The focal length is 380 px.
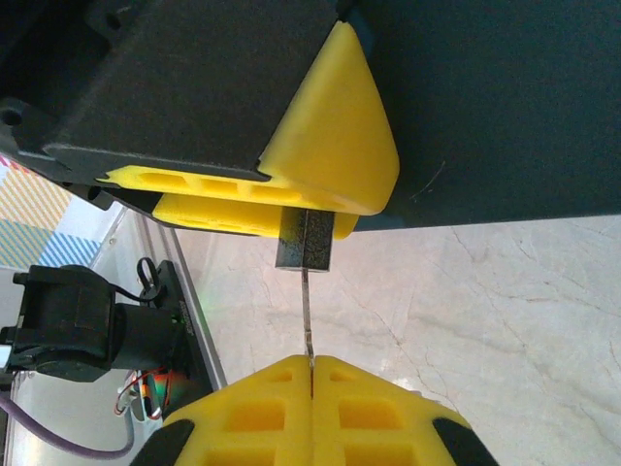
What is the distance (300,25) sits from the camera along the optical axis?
0.070 m

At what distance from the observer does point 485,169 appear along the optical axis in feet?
0.280

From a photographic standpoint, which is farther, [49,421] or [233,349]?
[49,421]

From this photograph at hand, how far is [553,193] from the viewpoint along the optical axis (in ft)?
0.249

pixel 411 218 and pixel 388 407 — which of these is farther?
pixel 411 218

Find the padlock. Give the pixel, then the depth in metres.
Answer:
(304, 242), 0.096 metres

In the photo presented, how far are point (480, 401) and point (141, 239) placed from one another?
1.588 ft

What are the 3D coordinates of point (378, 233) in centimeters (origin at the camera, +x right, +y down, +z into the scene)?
(5.1, -0.1, 26.7)

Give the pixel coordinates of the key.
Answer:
(306, 302)

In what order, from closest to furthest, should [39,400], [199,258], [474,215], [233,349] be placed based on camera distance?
[474,215] → [233,349] → [199,258] → [39,400]

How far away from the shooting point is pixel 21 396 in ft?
2.367

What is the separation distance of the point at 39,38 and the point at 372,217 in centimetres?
9.1

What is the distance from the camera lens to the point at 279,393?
0.072 m

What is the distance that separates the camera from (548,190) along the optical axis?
0.077 metres

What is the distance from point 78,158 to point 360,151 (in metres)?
0.055

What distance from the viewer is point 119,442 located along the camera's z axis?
1.417 feet

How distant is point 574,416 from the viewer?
6.59 inches

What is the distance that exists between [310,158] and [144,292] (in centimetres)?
45.3

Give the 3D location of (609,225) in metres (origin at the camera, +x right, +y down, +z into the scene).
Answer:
(0.143, -0.004, 0.178)
